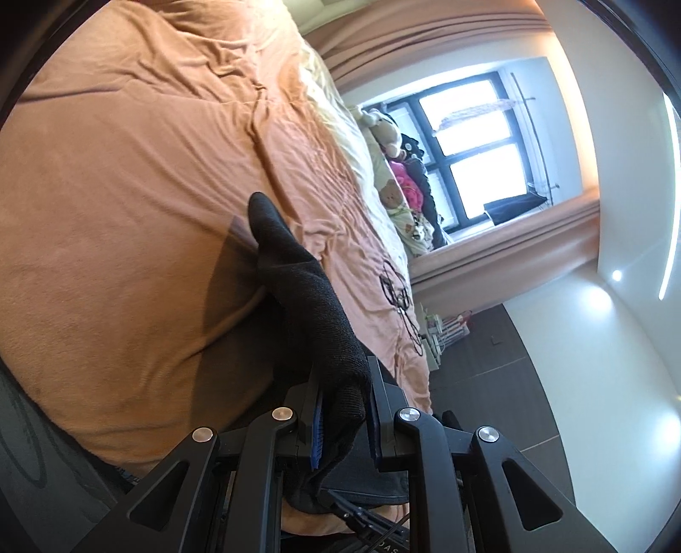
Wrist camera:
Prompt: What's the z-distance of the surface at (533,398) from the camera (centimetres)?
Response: 133.8 centimetres.

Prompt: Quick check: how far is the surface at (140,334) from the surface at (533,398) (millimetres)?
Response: 2003 millimetres.

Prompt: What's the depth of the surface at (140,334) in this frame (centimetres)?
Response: 14.6 centimetres.

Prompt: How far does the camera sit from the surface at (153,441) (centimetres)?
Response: 12.2 centimetres.

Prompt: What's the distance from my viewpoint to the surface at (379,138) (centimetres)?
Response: 150.1 centimetres.

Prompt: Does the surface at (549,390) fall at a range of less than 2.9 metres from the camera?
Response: Yep.

